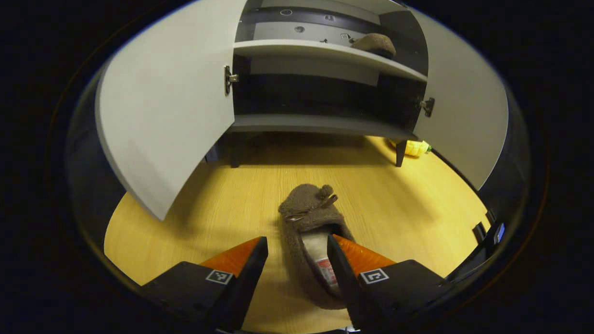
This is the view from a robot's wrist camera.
**Depth reading at point (x=342, y=104)?
A) 63.3 inches B) 20.3 inches C) 43.4 inches D) 29.7 inches**
B)

**Range to point (x=387, y=171)?
A) 15.3 inches B) 4.6 inches C) 27.8 inches D) 8.4 inches**
A)

**Estimate depth: point (x=187, y=112).
A) 5.1 inches B) 10.6 inches**
A)

